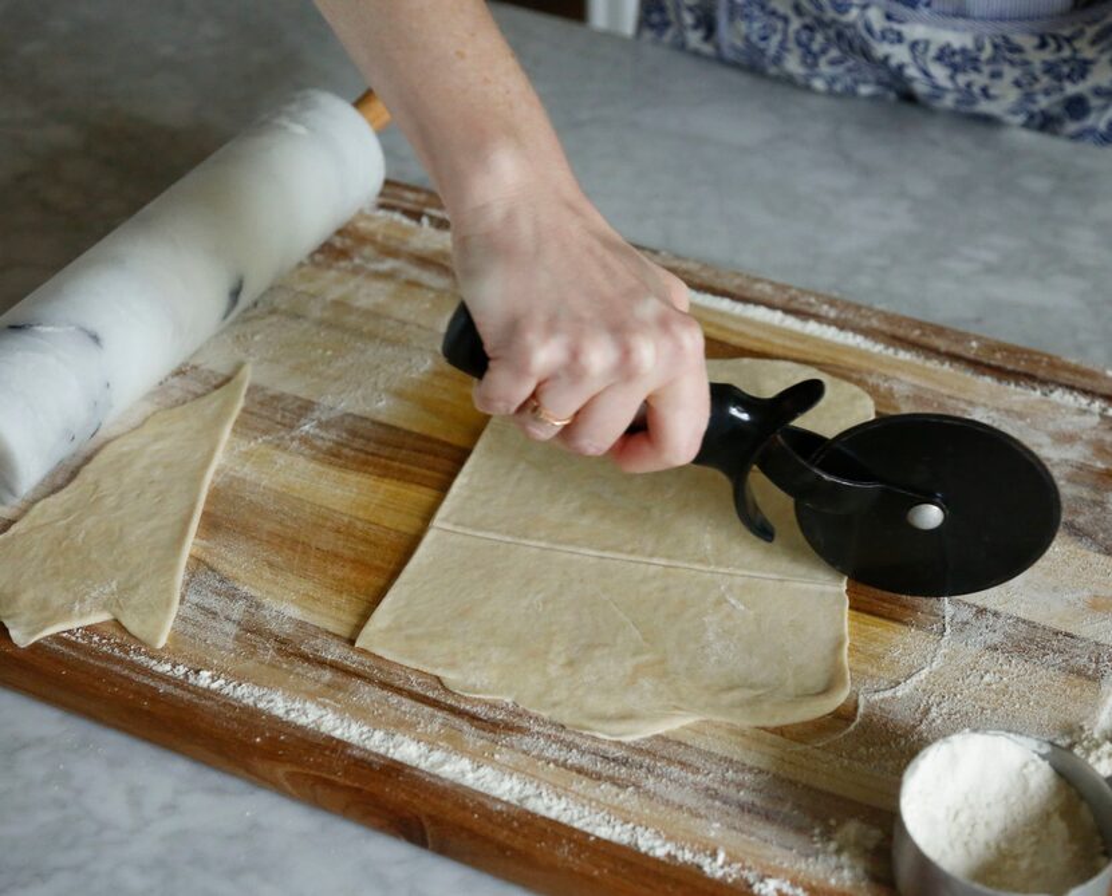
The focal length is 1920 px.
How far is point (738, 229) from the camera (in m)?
0.902
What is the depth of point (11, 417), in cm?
68.7
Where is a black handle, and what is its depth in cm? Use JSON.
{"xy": [722, 435], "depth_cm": 67.2}
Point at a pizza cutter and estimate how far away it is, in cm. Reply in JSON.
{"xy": [871, 486], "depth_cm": 65.7}
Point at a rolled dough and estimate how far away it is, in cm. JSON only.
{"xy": [626, 588], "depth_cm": 68.8}
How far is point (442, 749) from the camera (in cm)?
64.4
